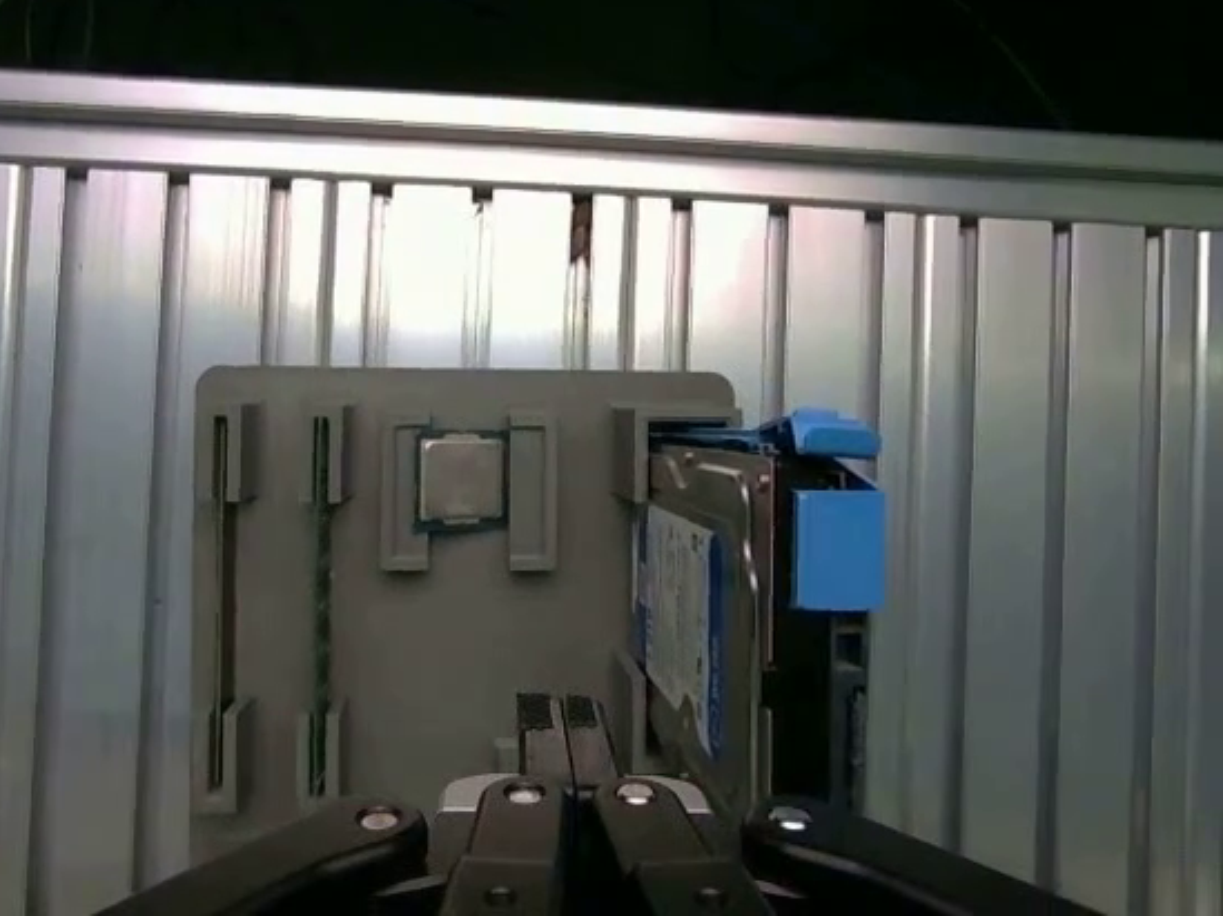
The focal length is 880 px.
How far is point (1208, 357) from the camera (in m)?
0.363
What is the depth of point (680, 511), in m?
0.266
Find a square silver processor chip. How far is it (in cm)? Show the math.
Pixel: (462, 464)
Opposite edges: (461, 433), (461, 524)
Apparent span = 524 − 433 = 91 px
True span ≈ 3.4 cm
Depth = focal length × true span / apparent span = 880 × 3.4 / 91 = 32.9 cm
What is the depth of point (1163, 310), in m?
0.362
